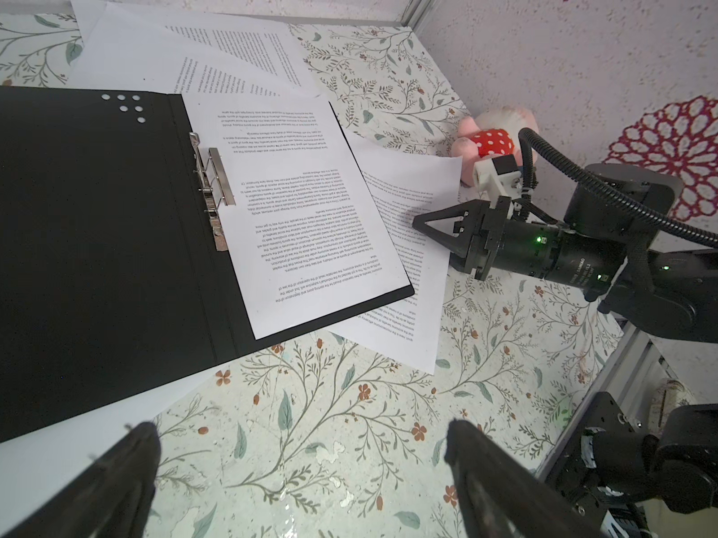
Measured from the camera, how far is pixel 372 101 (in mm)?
525

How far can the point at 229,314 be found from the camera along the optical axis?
0.276 metres

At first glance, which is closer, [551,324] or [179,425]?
[179,425]

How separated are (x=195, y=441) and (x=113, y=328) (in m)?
0.112

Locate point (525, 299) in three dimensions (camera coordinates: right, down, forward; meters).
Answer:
(0.251, 0.044, 0.518)

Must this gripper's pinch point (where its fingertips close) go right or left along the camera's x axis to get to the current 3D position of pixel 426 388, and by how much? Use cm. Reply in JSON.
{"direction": "right", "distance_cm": 9.1}

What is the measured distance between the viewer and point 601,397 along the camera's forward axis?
50.5cm

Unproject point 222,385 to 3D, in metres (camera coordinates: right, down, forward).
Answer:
(-0.124, 0.098, 0.254)

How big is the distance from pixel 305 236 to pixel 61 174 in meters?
0.246

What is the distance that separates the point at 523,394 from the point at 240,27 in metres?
0.637

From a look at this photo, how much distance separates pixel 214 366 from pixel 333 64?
0.492 meters

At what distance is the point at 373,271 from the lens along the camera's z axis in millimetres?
384

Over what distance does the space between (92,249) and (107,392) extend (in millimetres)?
118

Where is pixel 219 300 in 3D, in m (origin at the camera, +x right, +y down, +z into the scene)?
(-0.138, 0.029, 0.276)

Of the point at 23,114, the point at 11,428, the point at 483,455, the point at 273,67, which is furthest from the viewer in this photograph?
the point at 273,67

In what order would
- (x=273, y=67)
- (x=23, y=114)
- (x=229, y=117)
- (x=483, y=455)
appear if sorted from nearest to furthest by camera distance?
1. (x=483, y=455)
2. (x=23, y=114)
3. (x=229, y=117)
4. (x=273, y=67)

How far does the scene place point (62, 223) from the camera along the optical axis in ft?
0.746

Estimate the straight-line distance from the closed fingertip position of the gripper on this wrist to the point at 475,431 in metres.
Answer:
0.050

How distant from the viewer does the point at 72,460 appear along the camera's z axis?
0.185m

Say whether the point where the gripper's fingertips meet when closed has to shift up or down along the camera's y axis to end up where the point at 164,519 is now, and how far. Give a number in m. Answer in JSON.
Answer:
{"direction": "down", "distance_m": 0.125}

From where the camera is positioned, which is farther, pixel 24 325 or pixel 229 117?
pixel 229 117

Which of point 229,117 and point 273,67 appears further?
point 273,67

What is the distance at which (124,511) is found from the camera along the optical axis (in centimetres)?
6.7

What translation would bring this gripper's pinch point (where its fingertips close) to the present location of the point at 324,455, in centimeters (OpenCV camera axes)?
(-1.7, 11.3, 18.7)

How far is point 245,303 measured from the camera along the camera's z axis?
11.31 inches

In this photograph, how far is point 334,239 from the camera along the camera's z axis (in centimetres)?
37.2

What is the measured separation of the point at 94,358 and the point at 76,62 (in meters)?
0.312
